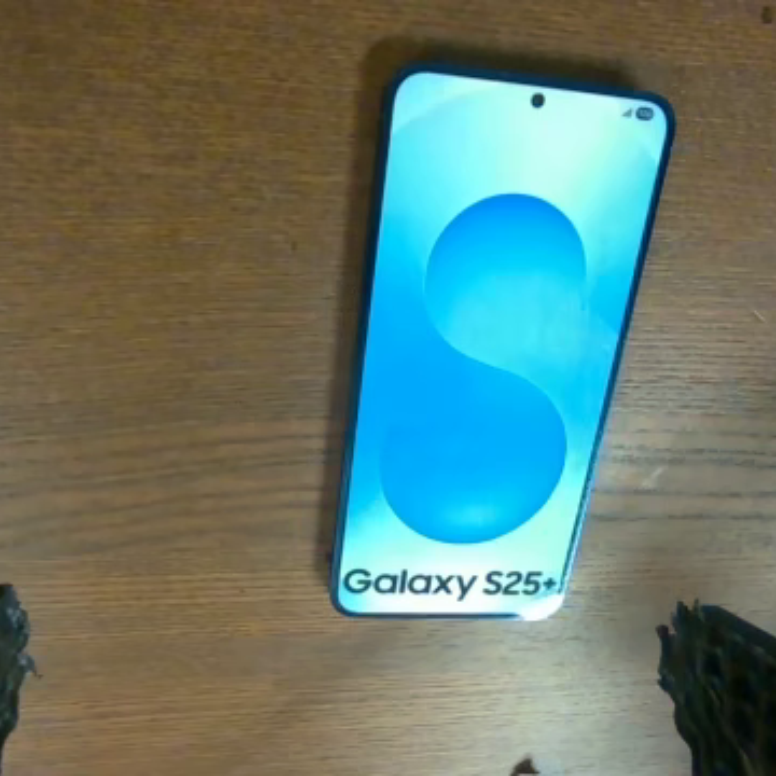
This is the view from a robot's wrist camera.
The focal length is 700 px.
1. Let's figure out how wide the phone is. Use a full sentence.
The real width of the phone is roughly 7.4 cm.
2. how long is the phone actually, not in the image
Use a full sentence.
The estimated length of the phone is 15.6 cm.
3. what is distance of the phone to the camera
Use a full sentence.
The phone appears at a camera distance of 17.7 cm.
